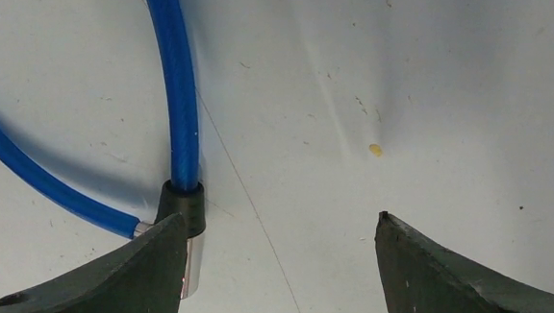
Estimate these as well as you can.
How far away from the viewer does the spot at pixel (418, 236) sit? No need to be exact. It's roughly 12 cm from the lens.
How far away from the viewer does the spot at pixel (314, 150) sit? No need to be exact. It's roughly 17 cm from the lens.
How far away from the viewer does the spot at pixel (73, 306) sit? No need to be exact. It's roughly 7 cm from the lens.
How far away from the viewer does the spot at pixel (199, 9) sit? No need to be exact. It's roughly 17 cm from the lens.
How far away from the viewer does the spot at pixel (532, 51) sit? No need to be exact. It's roughly 13 cm from the lens.
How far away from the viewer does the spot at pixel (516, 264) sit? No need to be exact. It's roughly 16 cm from the lens.
